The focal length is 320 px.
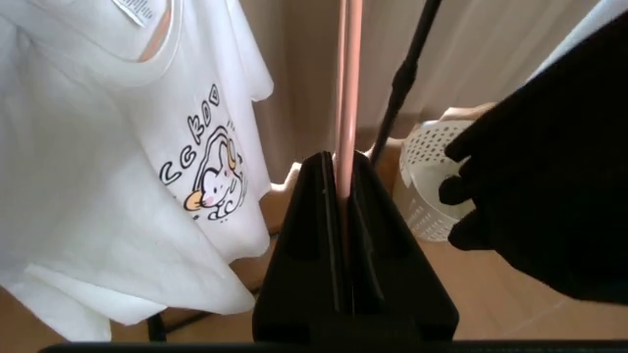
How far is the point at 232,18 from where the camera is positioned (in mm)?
458

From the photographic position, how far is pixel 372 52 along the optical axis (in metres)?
0.867

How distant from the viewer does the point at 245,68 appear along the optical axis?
546mm

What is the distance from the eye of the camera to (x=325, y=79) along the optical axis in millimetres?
845

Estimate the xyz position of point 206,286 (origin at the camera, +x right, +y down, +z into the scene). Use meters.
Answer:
(-0.166, 0.172, 0.496)

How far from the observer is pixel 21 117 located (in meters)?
0.216

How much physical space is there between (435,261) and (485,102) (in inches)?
30.84

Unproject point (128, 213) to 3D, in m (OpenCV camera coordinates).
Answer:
(-0.180, 0.036, 0.310)

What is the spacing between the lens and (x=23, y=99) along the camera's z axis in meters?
0.214

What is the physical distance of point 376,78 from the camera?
3.200 ft

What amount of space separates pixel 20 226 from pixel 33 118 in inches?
3.15

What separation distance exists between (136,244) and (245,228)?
352 mm

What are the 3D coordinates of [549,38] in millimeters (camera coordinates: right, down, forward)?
(867, -505, 1180)

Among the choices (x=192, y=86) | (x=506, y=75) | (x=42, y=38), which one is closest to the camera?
(x=42, y=38)

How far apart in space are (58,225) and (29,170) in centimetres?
4.9

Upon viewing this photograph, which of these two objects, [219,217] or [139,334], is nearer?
[219,217]

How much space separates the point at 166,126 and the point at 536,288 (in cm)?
129.8

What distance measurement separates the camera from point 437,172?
4.288ft

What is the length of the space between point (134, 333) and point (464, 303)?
108.3 centimetres

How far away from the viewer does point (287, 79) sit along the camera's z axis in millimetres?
844

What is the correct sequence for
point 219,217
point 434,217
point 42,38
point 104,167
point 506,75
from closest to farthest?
point 42,38
point 104,167
point 219,217
point 434,217
point 506,75

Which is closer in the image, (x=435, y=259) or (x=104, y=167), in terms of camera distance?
(x=104, y=167)

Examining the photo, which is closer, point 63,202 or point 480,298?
point 63,202
